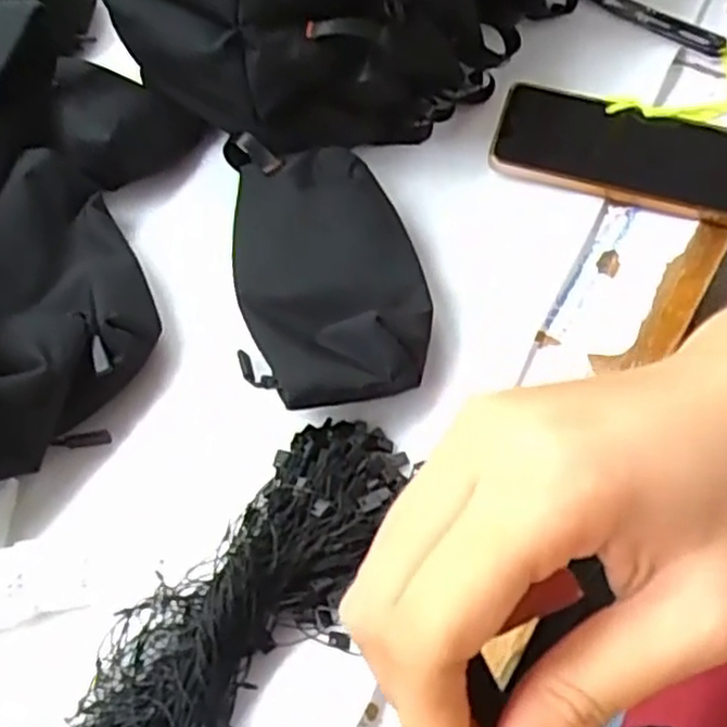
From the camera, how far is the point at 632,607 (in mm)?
154

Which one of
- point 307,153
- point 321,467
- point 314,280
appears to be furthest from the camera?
point 307,153

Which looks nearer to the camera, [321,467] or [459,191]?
[321,467]

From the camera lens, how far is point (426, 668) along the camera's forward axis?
0.464ft

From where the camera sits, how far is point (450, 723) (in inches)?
5.75

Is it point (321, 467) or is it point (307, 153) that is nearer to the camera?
point (321, 467)

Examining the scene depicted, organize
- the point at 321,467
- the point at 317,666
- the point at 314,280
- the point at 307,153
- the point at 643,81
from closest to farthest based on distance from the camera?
the point at 317,666 → the point at 321,467 → the point at 314,280 → the point at 307,153 → the point at 643,81

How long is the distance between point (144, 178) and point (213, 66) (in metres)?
0.10

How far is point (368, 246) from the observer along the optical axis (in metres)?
0.44

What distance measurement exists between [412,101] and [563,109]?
104 mm

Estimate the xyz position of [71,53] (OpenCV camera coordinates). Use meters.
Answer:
(-0.208, -0.220, 0.542)

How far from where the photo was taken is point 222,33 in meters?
0.44

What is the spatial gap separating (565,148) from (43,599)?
0.43 metres

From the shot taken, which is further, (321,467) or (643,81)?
(643,81)

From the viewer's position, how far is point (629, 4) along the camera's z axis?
576mm

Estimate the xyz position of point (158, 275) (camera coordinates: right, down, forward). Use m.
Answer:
(-0.126, -0.054, 0.469)

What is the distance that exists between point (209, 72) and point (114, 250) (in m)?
0.12

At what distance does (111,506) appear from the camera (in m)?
0.40

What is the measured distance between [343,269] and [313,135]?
10.9 cm

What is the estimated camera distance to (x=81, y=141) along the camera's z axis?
0.48 m

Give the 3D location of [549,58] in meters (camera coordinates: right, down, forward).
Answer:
(0.134, -0.221, 0.551)

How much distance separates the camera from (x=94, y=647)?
0.35 meters

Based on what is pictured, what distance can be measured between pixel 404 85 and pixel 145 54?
171 mm
